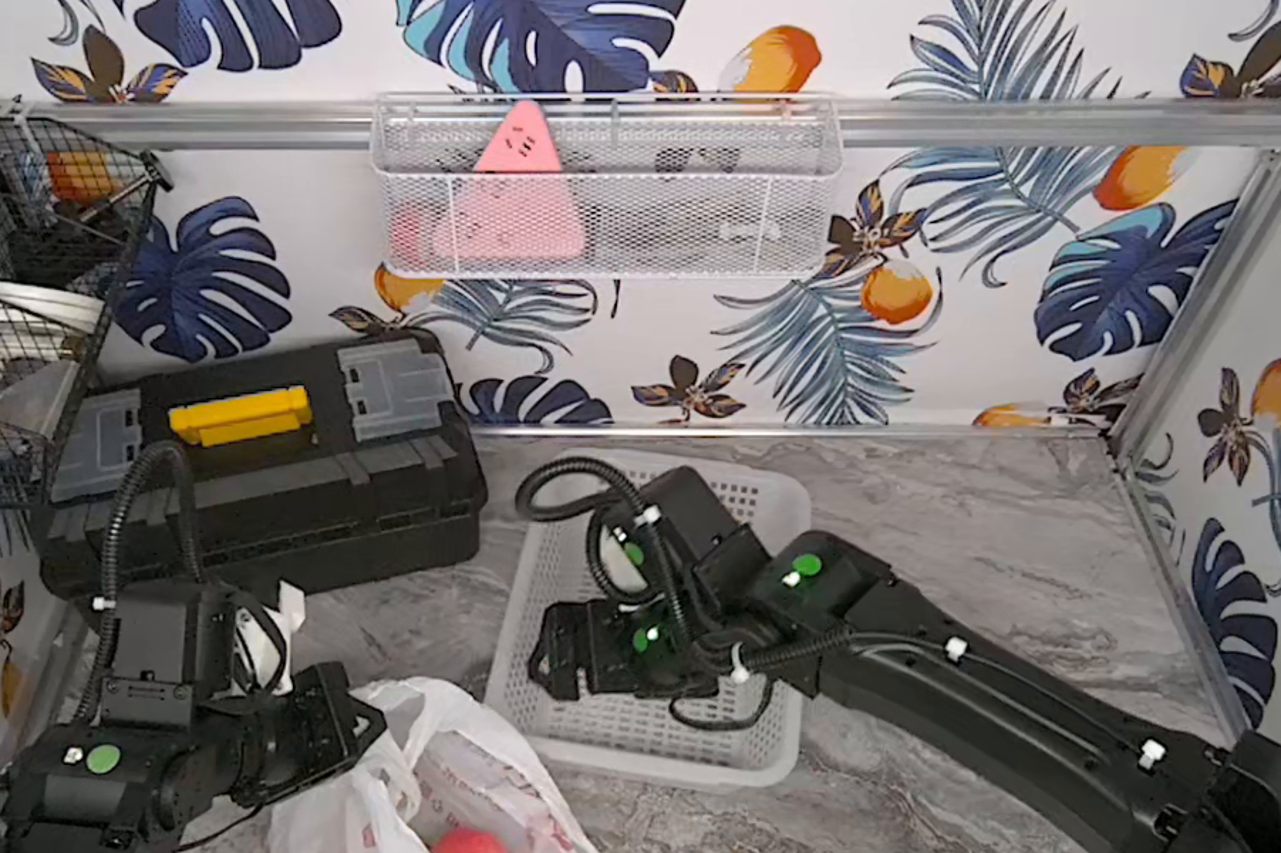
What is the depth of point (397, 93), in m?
0.930
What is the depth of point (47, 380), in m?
0.829
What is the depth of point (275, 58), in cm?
91.5
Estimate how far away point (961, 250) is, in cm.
108.1
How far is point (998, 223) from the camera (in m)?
1.053
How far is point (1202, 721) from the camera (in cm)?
101.2
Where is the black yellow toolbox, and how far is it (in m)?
(299, 467), 0.975 m
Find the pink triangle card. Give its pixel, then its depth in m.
(515, 208), 0.882 m
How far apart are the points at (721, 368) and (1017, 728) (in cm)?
77.0
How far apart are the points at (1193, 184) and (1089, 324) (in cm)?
18.2
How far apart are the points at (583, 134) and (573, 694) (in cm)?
51.4
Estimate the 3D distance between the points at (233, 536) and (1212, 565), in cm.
100.4
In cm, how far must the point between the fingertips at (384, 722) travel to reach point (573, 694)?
14.6
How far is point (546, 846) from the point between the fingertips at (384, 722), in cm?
16.0
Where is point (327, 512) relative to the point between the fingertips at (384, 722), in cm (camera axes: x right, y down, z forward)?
-8.8, -16.0, 20.8
